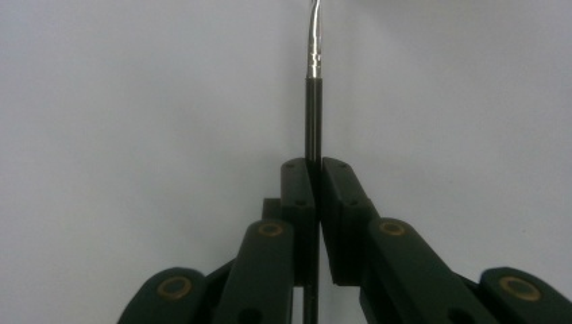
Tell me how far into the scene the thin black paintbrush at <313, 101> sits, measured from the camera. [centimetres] 9.5 centimetres
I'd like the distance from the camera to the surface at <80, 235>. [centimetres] 13.3 centimetres
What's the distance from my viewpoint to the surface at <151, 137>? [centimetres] 12.9 centimetres
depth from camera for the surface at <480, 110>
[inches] 4.9 inches
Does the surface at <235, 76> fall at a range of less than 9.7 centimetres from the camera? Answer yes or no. no
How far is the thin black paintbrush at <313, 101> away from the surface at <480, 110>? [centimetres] 7.9 centimetres
